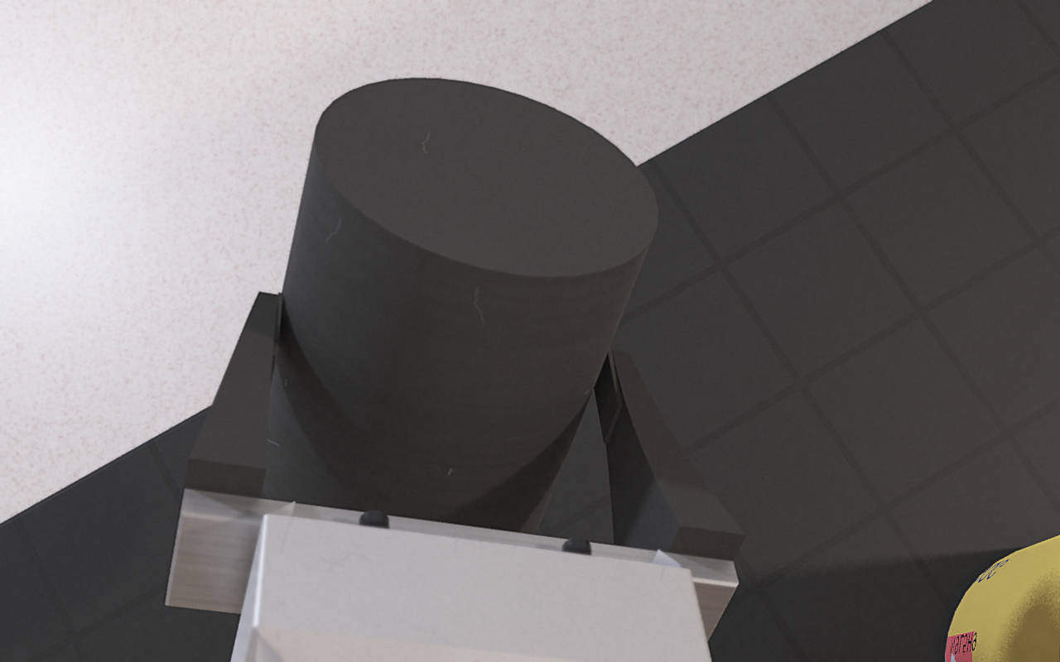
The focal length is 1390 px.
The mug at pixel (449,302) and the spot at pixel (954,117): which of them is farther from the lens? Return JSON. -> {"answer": "spot at pixel (954,117)"}
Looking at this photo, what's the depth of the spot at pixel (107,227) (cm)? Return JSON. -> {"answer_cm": 119.5}
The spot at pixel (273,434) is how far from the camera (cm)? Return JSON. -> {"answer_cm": 28.5}
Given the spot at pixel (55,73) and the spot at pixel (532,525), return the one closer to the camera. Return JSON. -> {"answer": "spot at pixel (532,525)"}
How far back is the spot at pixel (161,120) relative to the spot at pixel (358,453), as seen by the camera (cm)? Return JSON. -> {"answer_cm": 95.3}
